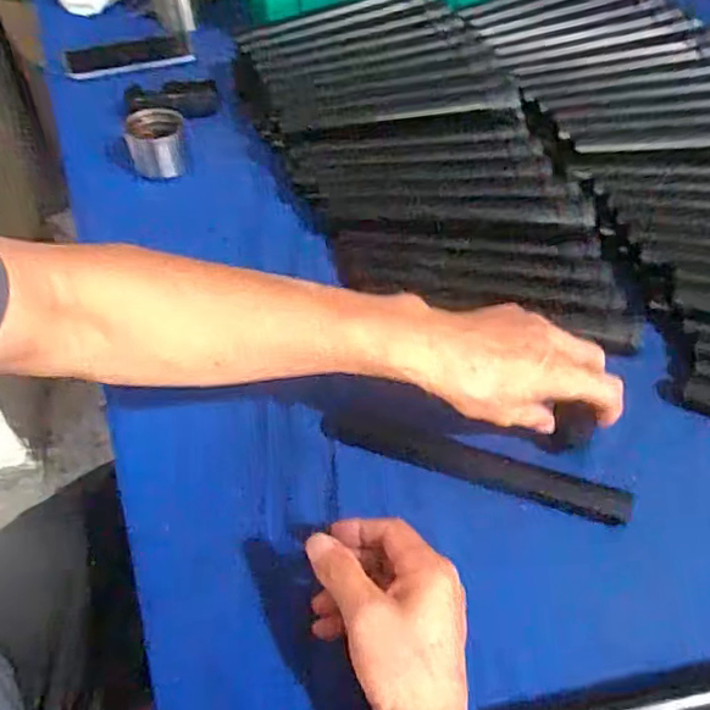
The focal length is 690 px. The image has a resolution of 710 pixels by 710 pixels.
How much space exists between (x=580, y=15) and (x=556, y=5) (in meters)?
0.031

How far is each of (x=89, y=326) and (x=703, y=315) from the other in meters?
0.482

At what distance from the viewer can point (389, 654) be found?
1.132ft

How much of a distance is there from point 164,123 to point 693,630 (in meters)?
0.679

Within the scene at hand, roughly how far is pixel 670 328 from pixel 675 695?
0.313 m

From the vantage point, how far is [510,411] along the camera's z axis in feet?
1.477

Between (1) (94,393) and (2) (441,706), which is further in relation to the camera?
(1) (94,393)

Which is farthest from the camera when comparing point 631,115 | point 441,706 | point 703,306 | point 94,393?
point 94,393

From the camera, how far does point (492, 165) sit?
0.699 metres

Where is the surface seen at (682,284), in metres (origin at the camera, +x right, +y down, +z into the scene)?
(0.290, -0.060, 0.599)

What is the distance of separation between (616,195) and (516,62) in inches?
8.35

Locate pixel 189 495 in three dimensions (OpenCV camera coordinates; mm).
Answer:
(-128, 112, 541)

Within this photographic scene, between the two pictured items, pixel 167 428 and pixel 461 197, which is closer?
pixel 167 428

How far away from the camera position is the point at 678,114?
727 mm

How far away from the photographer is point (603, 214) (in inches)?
26.58

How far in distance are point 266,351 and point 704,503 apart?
34.4 cm

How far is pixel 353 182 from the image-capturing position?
71.8 centimetres

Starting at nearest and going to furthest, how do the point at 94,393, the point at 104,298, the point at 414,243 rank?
the point at 104,298 < the point at 414,243 < the point at 94,393

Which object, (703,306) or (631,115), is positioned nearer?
(703,306)

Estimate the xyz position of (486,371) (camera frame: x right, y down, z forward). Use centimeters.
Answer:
(8.5, 1.2, 43.8)

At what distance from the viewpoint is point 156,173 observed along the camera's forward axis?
29.74 inches

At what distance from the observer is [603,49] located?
82.4cm

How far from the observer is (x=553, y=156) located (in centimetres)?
70.5
